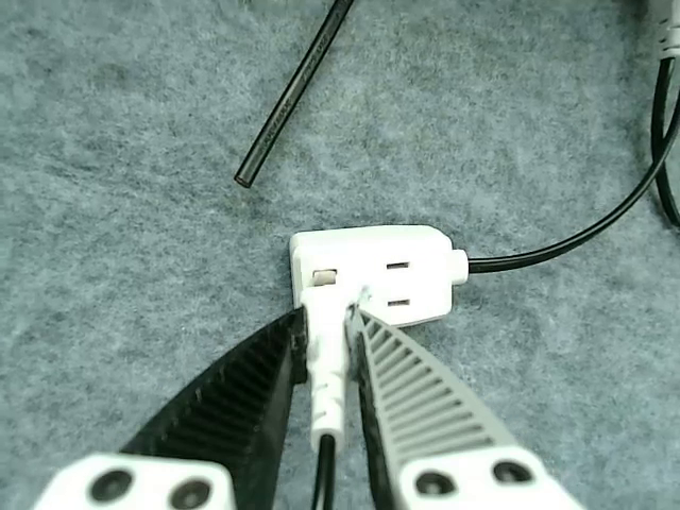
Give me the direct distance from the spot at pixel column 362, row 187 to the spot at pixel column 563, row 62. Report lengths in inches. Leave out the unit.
3.7

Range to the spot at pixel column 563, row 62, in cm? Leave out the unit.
18.5

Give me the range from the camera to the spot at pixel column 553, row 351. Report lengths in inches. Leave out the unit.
7.3

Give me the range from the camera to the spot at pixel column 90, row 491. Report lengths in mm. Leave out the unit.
69

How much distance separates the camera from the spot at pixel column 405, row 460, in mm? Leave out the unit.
81

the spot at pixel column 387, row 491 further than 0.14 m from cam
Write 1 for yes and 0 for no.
0

